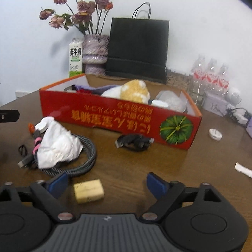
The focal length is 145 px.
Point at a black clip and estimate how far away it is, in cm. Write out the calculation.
Pixel: (134, 141)
Edges: (116, 139), (150, 144)
Span in the image = √((150 - 116)² + (144 - 139)²) = 34 px
Real span ≈ 5.7 cm
Depth = focal length × real span / span in the image = 145 × 5.7 / 34 = 24.3 cm
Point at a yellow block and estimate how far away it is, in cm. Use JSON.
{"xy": [89, 190], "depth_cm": 15.2}
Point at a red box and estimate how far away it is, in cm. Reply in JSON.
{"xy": [119, 118], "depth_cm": 25.1}
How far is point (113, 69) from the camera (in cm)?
57.7
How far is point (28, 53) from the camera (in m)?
0.84
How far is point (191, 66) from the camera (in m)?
0.52
